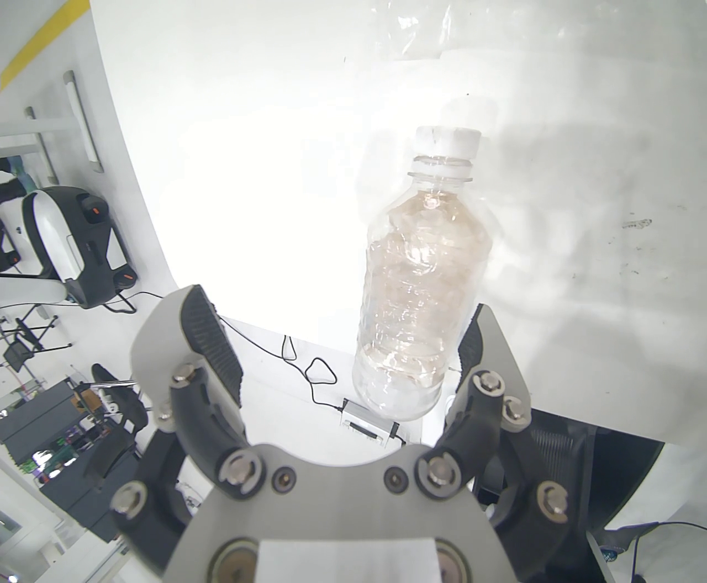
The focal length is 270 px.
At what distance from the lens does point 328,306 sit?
9.63 inches

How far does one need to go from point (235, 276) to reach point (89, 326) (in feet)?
10.743

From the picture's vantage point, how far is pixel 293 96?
17.2 centimetres

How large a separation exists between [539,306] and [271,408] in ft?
5.752

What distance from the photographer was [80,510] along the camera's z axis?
3224mm

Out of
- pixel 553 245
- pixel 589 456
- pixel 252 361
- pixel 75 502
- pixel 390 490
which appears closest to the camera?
pixel 390 490

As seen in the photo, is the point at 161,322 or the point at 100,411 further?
the point at 100,411

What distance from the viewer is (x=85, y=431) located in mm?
3739

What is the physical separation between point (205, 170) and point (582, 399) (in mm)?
358

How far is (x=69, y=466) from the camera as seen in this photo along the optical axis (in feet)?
11.060

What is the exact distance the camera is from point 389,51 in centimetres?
13.8

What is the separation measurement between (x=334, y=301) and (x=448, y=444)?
0.178m

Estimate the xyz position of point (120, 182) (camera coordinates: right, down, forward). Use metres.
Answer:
(-1.150, -0.573, 1.287)

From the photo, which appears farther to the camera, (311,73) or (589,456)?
(589,456)

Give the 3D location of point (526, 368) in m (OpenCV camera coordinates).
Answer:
(0.133, 0.054, 0.189)

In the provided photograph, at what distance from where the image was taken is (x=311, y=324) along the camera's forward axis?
0.266m

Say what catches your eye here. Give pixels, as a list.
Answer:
- clear bottle [421, 287]

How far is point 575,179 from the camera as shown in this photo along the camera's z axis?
0.129 metres
